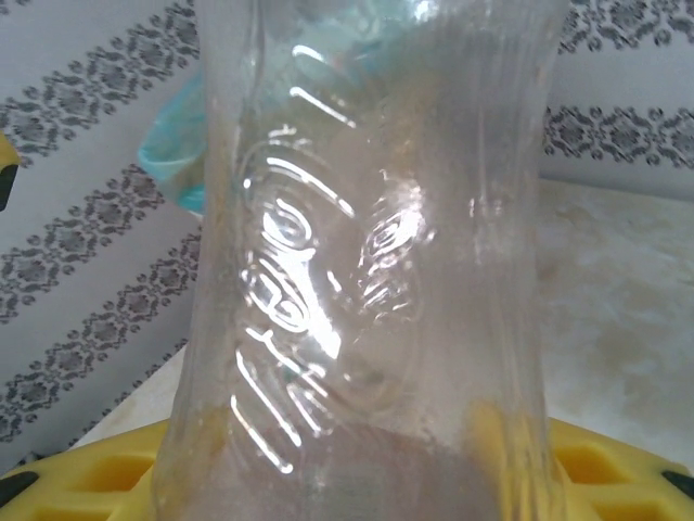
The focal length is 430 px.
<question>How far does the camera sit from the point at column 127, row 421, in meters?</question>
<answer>0.576</answer>
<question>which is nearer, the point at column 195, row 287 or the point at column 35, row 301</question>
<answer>point at column 35, row 301</answer>
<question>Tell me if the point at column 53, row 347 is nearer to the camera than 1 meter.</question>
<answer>Yes.</answer>
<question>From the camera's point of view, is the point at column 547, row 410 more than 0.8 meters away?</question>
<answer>No.</answer>
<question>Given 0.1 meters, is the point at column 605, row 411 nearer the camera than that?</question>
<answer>No.</answer>
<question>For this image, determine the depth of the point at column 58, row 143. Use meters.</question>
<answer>0.530</answer>
